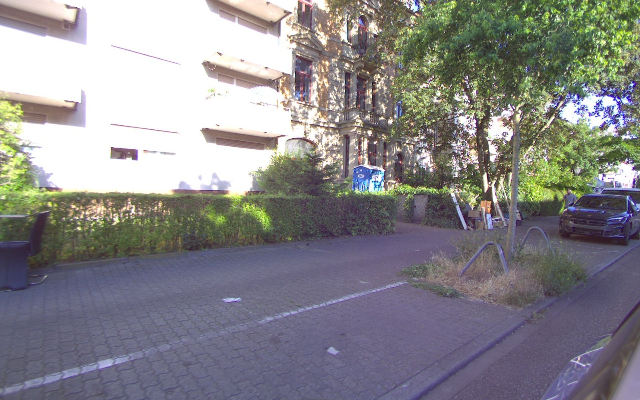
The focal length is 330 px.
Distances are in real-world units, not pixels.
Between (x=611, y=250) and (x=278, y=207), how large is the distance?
9228 mm

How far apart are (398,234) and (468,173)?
40.0 feet

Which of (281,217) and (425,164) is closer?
(281,217)

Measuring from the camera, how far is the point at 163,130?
1315 cm

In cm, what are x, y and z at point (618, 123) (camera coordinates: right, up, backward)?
(1607, 369, -1754)

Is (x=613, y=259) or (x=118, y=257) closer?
(x=118, y=257)

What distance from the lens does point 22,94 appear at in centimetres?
963

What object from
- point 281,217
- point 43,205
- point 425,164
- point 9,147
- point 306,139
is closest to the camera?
point 43,205

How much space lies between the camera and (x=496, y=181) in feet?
49.1

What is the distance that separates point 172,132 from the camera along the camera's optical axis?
13.4 m

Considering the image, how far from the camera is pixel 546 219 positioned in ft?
57.4

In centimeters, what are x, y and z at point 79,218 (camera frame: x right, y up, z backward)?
(-380, -35, -531)

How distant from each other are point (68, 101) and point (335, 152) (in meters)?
12.2

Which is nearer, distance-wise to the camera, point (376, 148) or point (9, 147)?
point (9, 147)

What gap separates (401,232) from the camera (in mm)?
10777

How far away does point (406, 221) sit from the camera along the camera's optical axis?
14.0 metres

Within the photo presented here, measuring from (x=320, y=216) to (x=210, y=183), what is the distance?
24.3ft

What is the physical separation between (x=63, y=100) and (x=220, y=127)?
5.43m

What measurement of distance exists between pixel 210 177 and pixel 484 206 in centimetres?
1148

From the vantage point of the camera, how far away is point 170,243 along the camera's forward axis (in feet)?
21.6

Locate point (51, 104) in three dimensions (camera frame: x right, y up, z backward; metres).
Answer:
(-8.62, 2.87, -10.78)

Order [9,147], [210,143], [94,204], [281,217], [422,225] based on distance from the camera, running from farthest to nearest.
[210,143] > [422,225] > [9,147] > [281,217] > [94,204]

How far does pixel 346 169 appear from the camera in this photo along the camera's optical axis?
61.9 feet
